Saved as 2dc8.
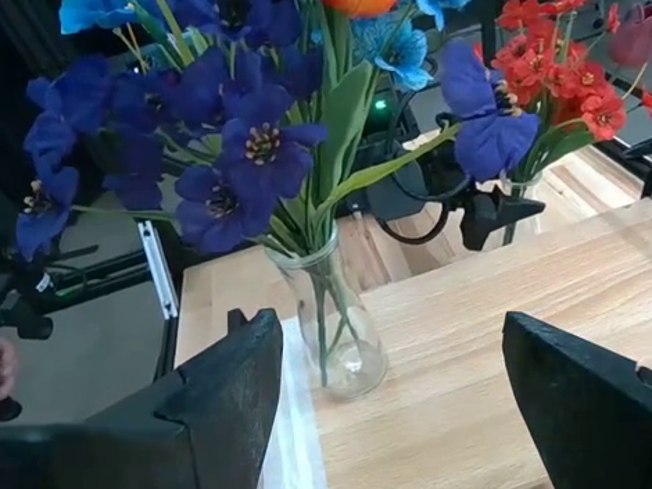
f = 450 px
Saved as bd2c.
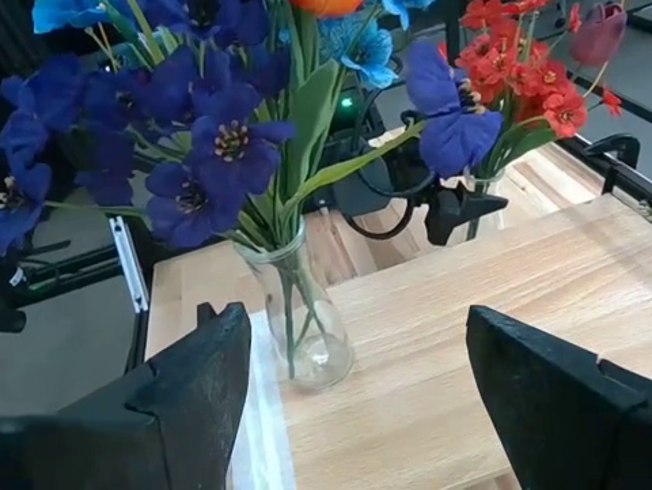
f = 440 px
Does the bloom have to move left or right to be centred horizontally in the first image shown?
Right.

